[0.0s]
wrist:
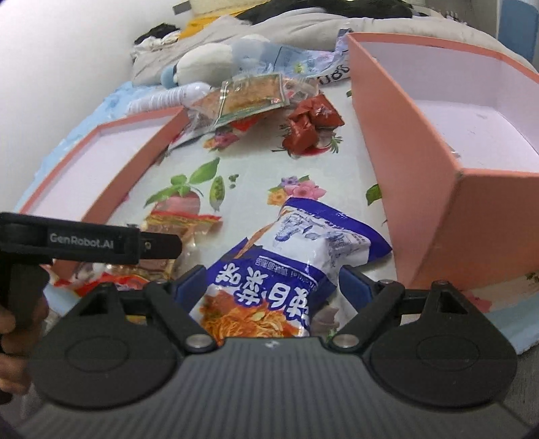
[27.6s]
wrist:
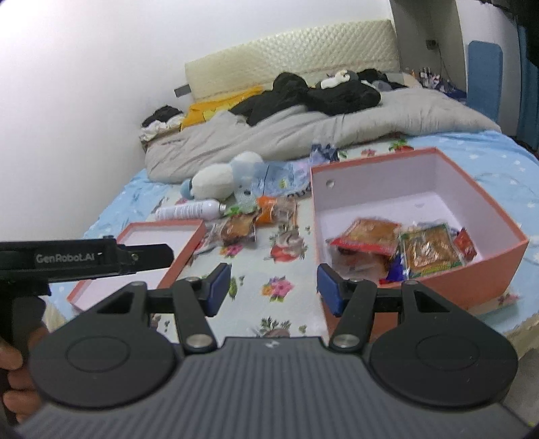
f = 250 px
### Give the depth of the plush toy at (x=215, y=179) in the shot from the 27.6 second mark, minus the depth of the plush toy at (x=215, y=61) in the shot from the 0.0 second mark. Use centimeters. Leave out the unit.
24.4

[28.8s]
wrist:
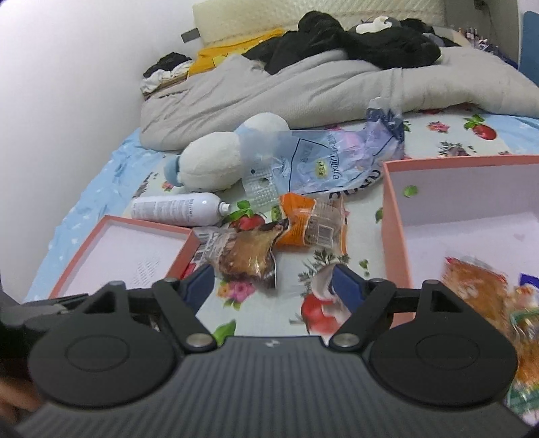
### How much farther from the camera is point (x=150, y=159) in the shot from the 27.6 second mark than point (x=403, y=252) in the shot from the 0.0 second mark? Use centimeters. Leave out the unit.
104.1

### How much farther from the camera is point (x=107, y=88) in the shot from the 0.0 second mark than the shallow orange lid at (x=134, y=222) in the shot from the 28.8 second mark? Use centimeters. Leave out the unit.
81.9

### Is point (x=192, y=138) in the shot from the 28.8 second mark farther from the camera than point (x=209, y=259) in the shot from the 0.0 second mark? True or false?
True

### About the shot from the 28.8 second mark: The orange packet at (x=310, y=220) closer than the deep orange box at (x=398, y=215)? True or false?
False

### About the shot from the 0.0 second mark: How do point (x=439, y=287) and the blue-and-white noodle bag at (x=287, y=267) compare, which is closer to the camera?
point (x=439, y=287)

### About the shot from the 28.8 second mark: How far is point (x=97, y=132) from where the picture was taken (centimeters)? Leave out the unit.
122.2

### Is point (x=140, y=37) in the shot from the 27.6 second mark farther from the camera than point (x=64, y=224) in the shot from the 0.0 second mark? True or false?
True

